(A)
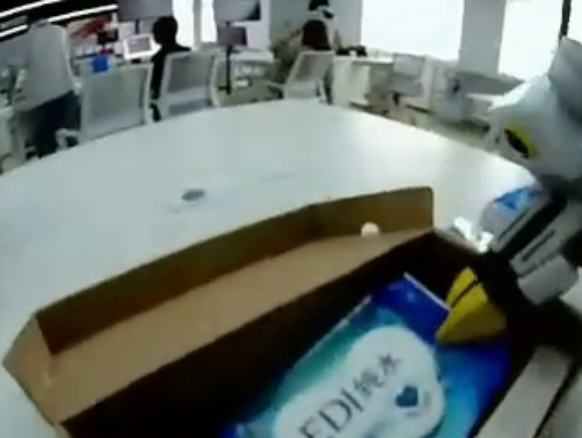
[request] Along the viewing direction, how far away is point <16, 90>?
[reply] Its depth is about 203.9 centimeters.
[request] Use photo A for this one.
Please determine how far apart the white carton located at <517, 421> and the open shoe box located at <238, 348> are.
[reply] Straight line: 16.2 centimeters.
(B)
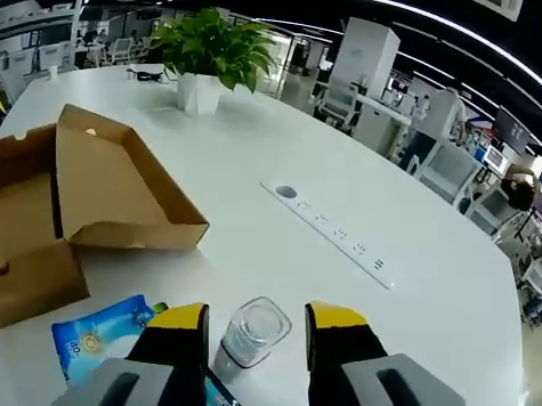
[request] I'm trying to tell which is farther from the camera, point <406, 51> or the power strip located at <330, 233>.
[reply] Point <406, 51> sits farther back.
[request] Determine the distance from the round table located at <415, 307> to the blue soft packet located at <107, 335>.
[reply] About 39.5 centimeters.
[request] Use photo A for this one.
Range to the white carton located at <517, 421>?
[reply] Estimated at 16.0 centimeters.
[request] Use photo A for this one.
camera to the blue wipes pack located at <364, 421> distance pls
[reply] 18.8 centimeters.
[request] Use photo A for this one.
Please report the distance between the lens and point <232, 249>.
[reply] 36.5 centimeters or so.
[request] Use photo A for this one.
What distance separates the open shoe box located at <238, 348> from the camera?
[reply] Depth: 19.7 centimeters.
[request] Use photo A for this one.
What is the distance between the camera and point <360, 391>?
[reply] Its depth is about 20.1 centimeters.
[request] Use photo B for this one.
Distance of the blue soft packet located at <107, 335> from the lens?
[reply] Somewhere near 14.2 centimeters.
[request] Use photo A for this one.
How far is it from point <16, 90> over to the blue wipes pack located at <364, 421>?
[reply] It's about 285.7 centimeters.
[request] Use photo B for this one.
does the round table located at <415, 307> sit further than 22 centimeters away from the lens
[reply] yes
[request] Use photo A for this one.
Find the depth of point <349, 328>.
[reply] Roughly 23.8 centimeters.
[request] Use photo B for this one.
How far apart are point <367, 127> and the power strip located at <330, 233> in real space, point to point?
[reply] Around 285.8 centimeters.
